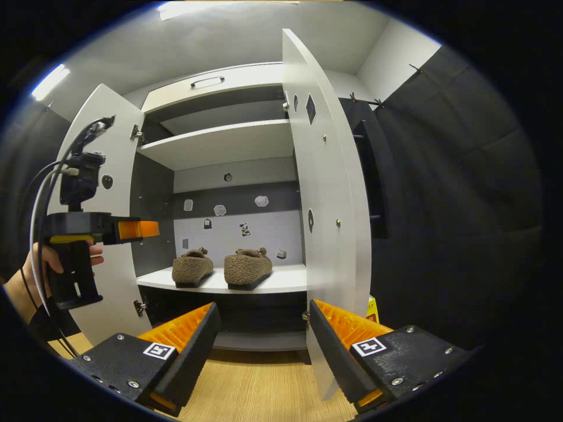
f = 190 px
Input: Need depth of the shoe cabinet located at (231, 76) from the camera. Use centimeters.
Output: 43.5 centimeters
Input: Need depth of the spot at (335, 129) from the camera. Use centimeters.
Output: 15.1 centimeters
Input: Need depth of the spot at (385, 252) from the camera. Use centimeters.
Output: 78.9 centimeters
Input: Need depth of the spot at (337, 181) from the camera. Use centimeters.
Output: 16.9 centimeters
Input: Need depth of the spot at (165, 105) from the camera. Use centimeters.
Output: 42.3 centimeters
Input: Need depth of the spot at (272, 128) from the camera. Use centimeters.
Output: 45.4 centimeters
